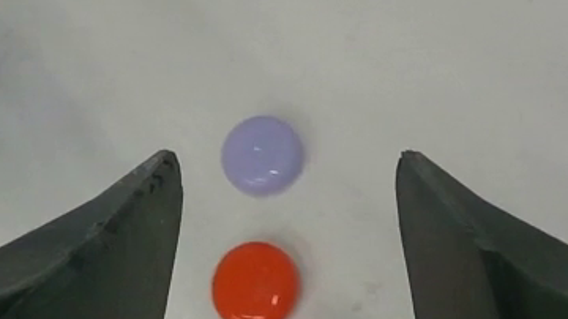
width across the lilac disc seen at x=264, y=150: 49 millimetres
